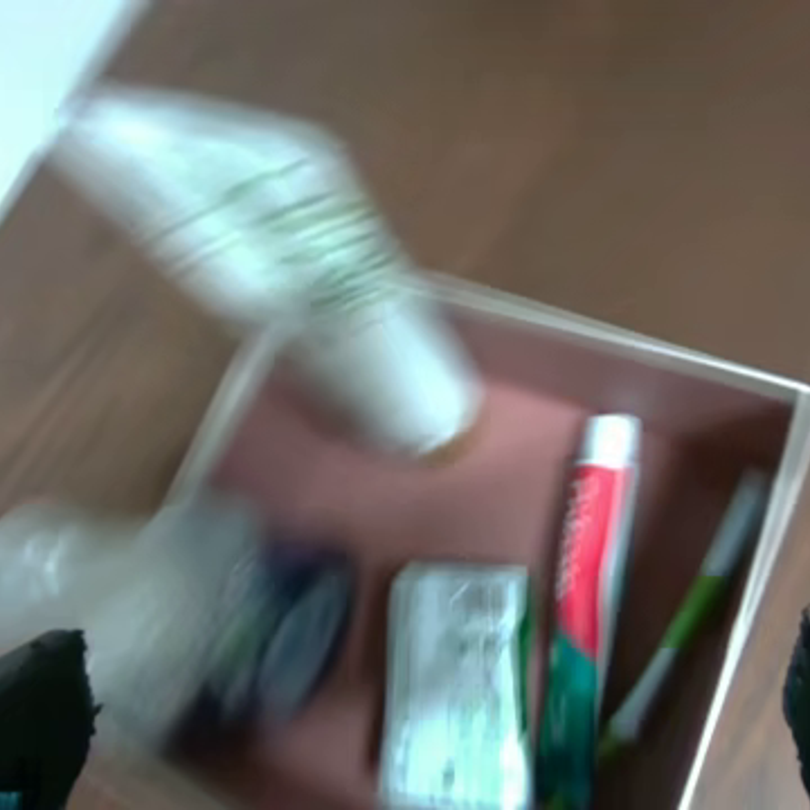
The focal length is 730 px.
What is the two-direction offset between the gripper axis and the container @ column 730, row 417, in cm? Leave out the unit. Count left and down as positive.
-10.8, 4.4
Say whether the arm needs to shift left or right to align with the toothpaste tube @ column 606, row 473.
right
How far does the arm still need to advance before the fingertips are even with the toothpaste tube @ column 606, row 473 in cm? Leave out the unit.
18.7
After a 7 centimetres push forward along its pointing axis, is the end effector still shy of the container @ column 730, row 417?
Yes
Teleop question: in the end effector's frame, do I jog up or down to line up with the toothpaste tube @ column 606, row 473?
down
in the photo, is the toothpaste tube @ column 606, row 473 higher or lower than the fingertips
Higher
